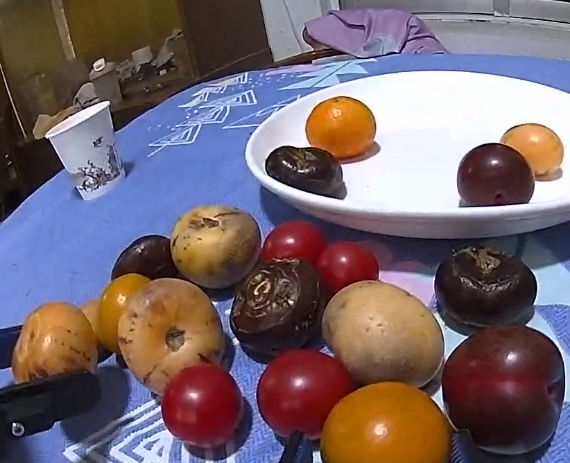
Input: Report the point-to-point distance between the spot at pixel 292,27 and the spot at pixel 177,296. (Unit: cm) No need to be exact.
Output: about 150 centimeters
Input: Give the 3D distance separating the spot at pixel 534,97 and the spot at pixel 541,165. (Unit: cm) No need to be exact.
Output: about 12 centimeters
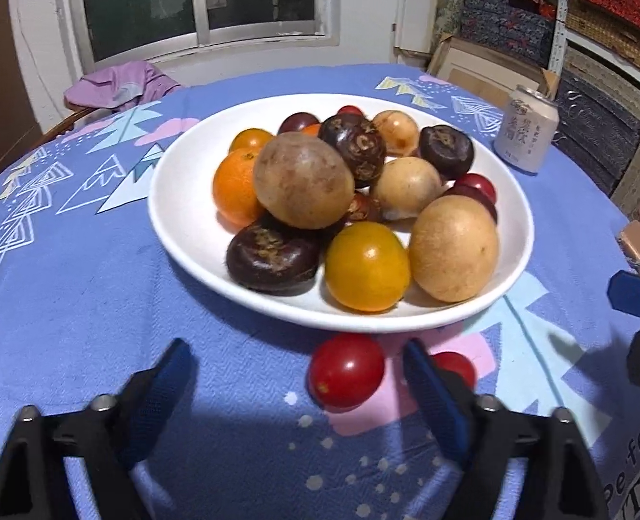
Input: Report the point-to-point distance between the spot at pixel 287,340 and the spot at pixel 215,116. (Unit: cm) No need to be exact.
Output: about 19 centimeters
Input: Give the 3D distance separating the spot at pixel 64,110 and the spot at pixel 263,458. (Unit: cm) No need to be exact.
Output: about 141 centimeters
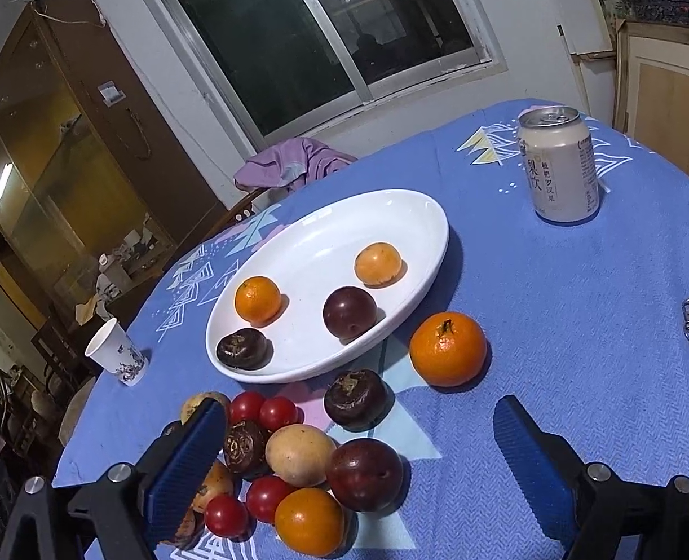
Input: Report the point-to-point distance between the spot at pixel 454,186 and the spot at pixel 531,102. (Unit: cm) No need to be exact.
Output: about 28 centimeters
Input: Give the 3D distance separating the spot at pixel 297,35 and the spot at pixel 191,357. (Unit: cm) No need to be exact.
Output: about 140 centimeters
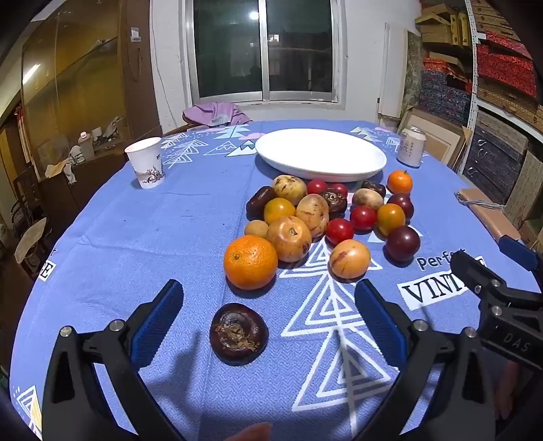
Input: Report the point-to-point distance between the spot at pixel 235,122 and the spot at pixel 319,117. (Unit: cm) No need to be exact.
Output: about 68 centimeters
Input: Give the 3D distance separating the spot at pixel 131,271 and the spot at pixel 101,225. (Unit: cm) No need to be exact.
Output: about 14 centimeters
